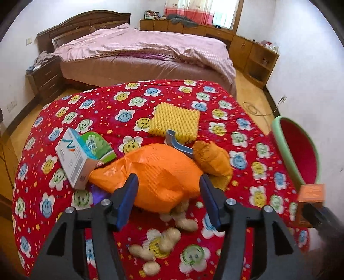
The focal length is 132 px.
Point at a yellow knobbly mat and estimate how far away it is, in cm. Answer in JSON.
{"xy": [176, 120], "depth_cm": 22.1}
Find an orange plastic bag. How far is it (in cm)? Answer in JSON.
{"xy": [159, 176], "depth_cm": 12.6}
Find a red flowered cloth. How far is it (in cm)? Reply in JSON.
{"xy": [120, 107], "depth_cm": 25.4}
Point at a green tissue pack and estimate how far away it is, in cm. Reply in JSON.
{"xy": [99, 146], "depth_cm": 16.6}
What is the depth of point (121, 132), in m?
0.215
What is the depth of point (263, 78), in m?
1.876
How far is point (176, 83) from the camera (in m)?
0.342
